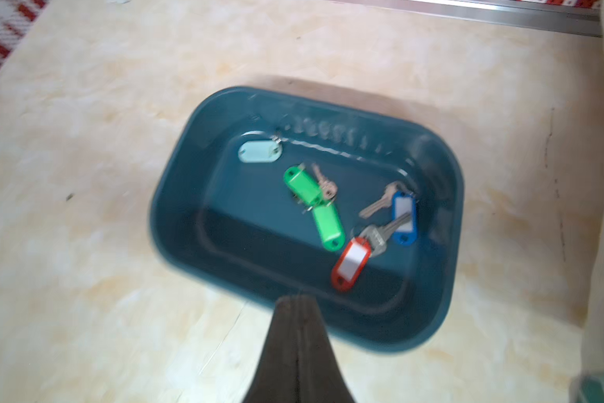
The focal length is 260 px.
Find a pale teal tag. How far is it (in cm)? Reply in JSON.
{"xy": [259, 151], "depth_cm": 30.0}
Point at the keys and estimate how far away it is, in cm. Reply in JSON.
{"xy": [374, 237], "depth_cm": 25.3}
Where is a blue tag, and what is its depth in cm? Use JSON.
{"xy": [405, 233], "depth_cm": 25.1}
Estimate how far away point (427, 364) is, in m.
0.22
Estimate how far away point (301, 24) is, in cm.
36.4
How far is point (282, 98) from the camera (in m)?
0.25
